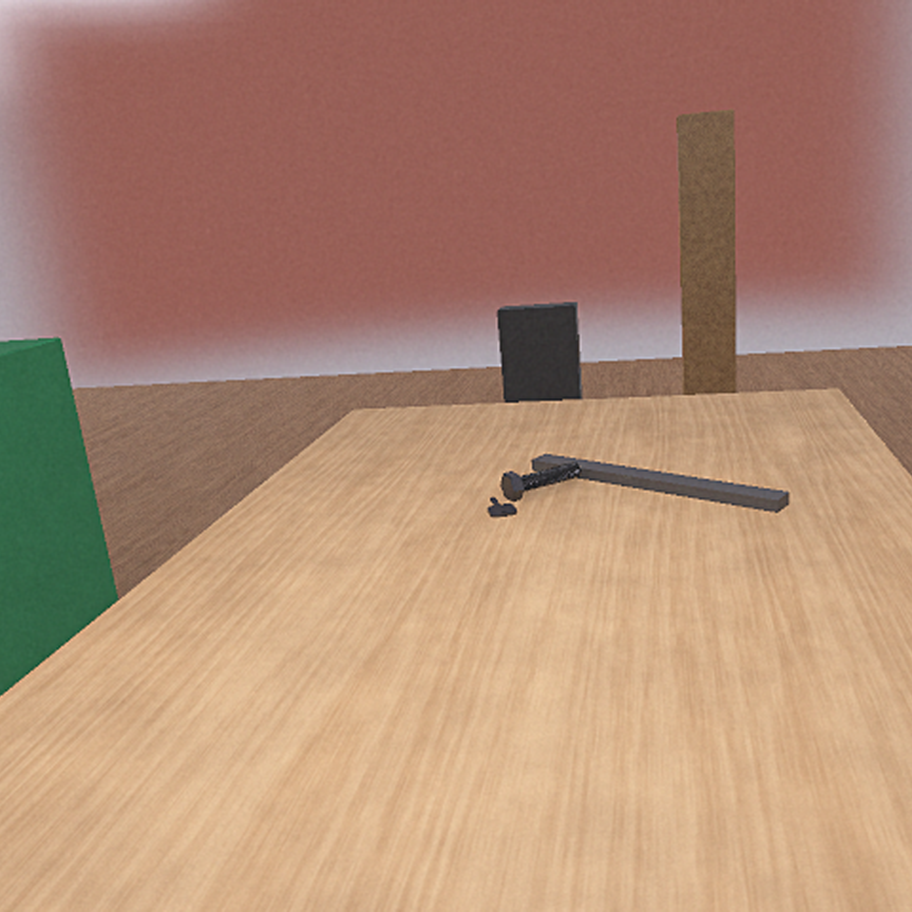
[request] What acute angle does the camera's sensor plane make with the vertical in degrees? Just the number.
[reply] 16
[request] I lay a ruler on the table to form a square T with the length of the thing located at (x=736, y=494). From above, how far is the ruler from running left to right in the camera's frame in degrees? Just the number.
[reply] 46
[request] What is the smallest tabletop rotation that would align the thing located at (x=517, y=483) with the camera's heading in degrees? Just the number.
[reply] 64
